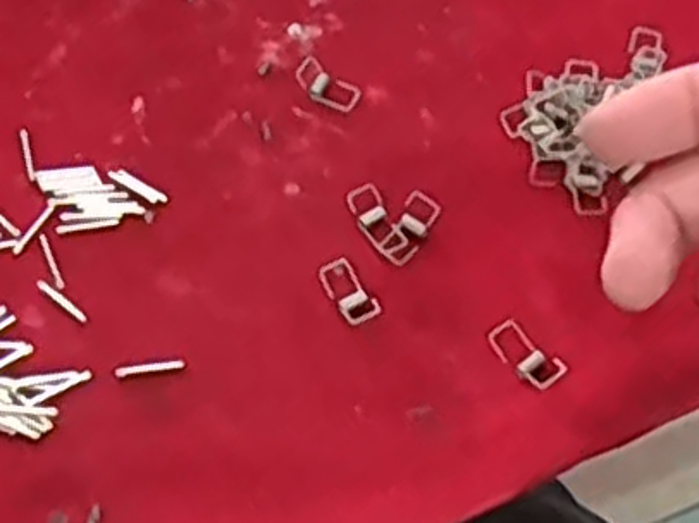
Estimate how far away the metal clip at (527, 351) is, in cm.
32.3
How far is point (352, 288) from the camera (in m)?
0.335
